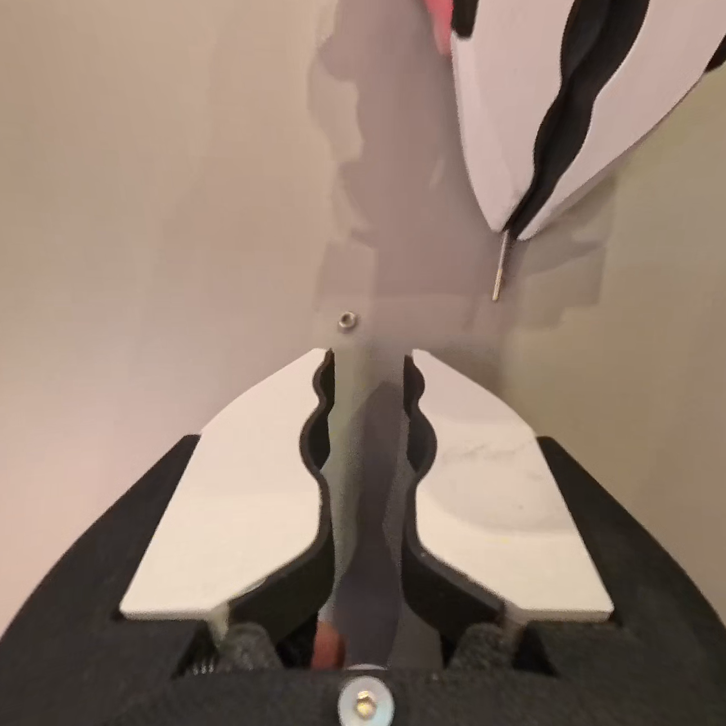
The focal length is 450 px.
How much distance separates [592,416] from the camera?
0.507ft

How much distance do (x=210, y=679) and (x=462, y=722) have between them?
0.092ft

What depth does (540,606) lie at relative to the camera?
60mm

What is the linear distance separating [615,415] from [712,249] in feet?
0.221

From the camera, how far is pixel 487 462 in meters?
0.085

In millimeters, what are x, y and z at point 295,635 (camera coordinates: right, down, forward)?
(-22, 90, 142)

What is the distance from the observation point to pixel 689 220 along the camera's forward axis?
6.28 inches

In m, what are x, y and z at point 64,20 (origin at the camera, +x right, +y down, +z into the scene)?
(-0.096, -0.109, 0.155)

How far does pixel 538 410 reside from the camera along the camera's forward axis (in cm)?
15.4

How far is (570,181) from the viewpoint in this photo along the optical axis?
0.129 meters

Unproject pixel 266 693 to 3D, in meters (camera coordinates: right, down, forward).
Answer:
(-0.011, 0.037, 0.048)

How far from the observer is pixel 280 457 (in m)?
0.087

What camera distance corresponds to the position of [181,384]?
150mm

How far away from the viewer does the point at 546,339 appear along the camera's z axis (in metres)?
0.156
